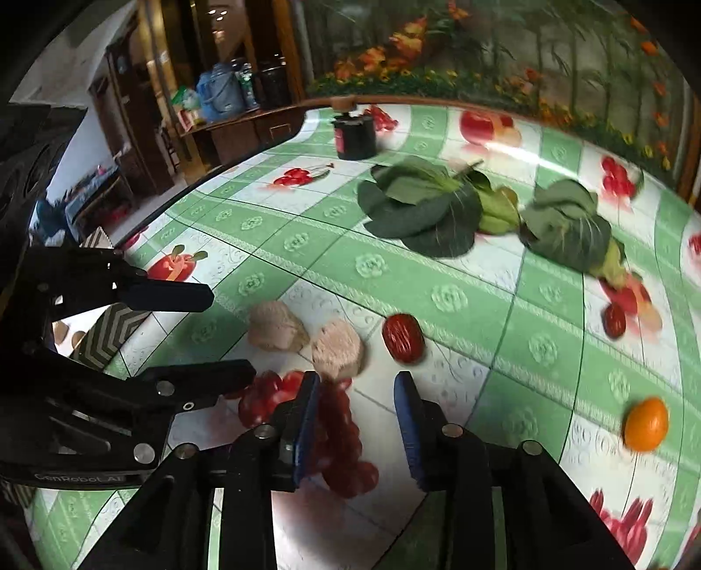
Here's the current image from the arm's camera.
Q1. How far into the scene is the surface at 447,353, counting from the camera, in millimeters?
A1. 138

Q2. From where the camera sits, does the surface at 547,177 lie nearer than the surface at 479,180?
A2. no

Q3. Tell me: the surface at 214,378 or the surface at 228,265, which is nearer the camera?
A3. surface at 214,378

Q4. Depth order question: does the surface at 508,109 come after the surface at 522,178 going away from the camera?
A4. yes

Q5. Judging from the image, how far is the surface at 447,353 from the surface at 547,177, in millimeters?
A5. 296

